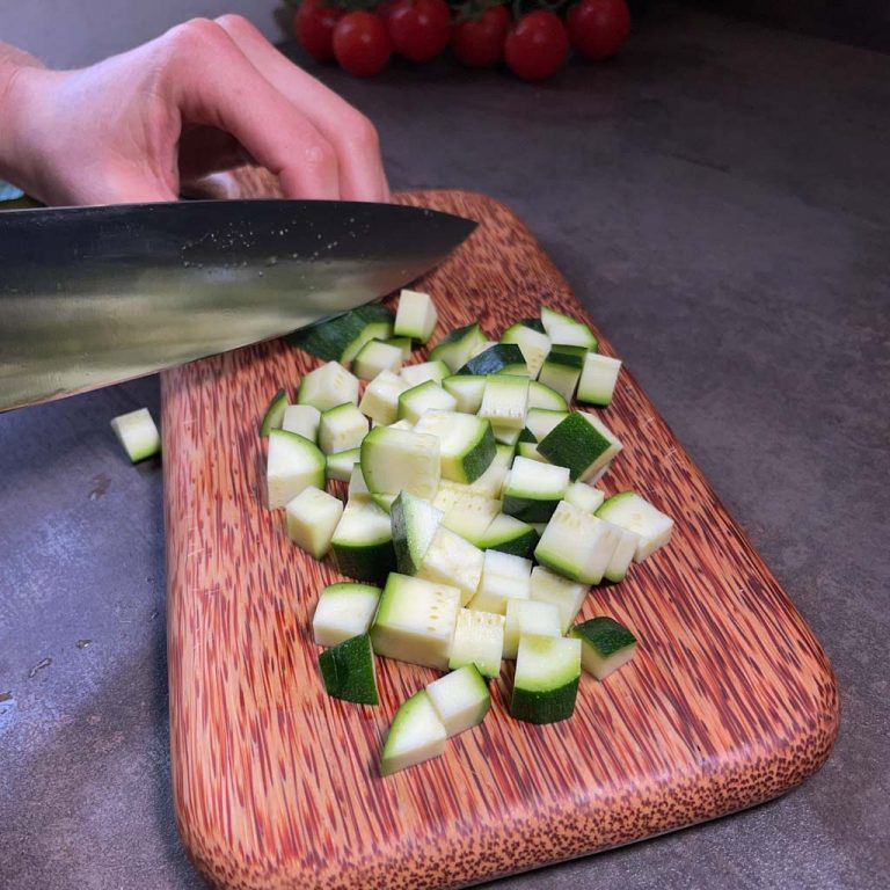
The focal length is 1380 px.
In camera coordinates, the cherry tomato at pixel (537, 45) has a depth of 66 cm.
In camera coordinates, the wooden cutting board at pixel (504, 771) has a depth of 34 cm.
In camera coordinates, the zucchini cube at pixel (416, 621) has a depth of 35 cm.
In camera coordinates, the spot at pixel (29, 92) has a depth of 45 cm.
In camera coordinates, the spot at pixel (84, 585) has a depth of 39 cm.
